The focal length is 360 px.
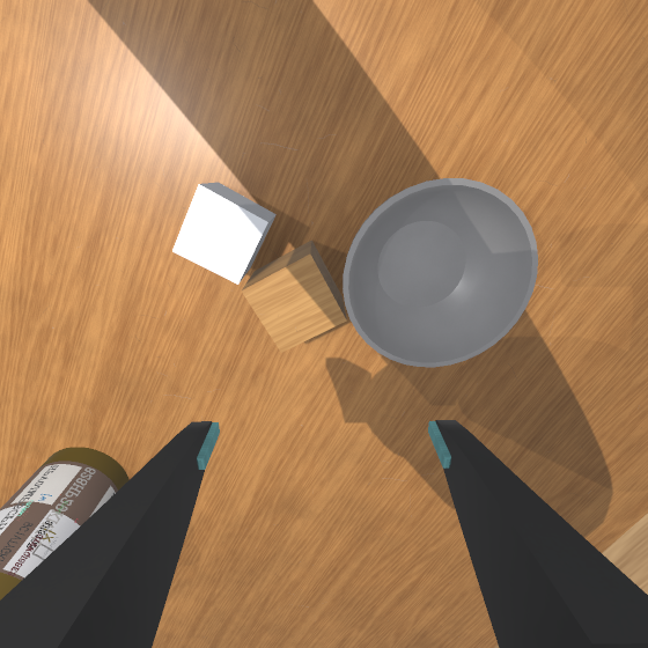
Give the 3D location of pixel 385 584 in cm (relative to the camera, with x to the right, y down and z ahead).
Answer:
(6.0, 25.1, 34.9)

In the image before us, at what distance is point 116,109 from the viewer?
0.19 m

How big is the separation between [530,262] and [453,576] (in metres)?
0.32

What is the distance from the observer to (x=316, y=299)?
19.3 cm

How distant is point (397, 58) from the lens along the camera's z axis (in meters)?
0.19

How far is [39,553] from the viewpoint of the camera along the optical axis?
212 mm

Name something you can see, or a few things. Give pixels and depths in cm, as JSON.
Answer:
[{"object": "block", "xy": [222, 230], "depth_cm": 18.3}, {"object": "bowl", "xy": [440, 272], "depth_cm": 22.7}, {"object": "cube", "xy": [295, 297], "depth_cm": 19.3}, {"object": "bottle", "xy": [53, 508], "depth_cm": 23.4}]

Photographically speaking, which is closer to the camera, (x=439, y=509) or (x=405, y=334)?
(x=405, y=334)

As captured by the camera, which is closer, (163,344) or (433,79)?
(433,79)

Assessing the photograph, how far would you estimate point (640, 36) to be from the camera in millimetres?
185

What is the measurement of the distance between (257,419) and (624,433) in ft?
0.93

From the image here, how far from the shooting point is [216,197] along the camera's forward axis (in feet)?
0.58

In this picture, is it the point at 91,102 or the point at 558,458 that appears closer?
the point at 91,102

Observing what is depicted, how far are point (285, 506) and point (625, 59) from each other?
1.208 ft

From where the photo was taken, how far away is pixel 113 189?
21.0cm

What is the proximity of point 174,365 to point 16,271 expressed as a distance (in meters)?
0.11

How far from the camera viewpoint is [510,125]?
20.0cm

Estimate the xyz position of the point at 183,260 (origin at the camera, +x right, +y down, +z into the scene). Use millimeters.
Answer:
(-88, -39, 226)
